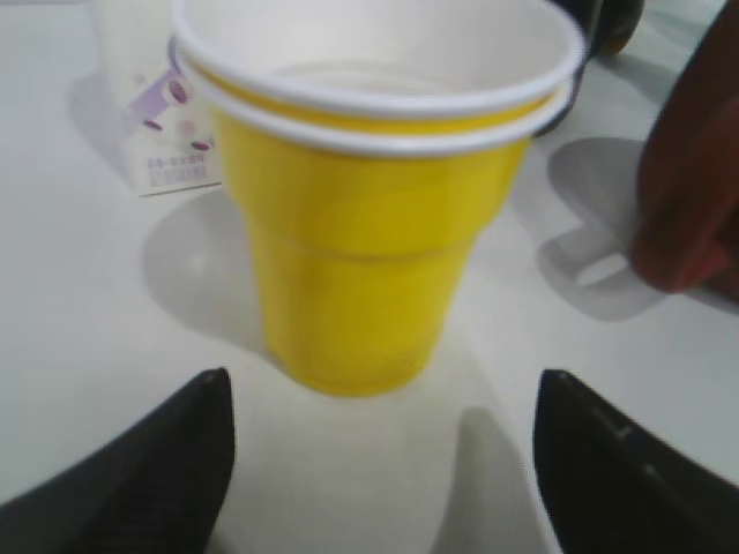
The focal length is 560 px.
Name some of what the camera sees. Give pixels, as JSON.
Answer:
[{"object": "yellow cup", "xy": [370, 231]}]

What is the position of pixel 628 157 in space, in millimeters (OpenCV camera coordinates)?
(106, -43, 237)

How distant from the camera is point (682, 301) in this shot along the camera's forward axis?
17.4 cm

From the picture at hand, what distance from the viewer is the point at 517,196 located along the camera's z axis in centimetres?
20.7

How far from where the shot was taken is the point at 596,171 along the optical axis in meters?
0.23

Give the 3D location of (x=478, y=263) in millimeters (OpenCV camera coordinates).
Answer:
(33, 1, 176)

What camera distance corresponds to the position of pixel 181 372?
0.451 feet

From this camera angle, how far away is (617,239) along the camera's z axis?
0.19 m

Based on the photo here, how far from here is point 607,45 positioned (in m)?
0.31

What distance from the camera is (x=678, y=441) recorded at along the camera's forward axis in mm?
136

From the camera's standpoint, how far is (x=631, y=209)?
0.21 m
